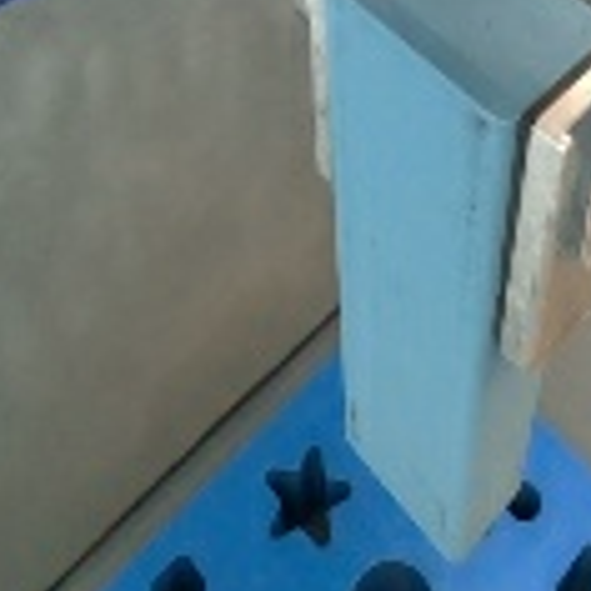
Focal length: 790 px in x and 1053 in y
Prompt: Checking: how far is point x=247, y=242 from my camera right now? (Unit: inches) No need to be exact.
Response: About 19 inches

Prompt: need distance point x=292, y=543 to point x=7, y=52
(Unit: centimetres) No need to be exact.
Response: About 24 centimetres

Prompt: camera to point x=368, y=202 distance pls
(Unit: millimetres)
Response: About 148 millimetres

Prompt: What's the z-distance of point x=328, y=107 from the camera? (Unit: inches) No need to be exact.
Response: About 6 inches

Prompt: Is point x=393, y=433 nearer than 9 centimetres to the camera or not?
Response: No

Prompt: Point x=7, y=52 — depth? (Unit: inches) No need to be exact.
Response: About 17 inches

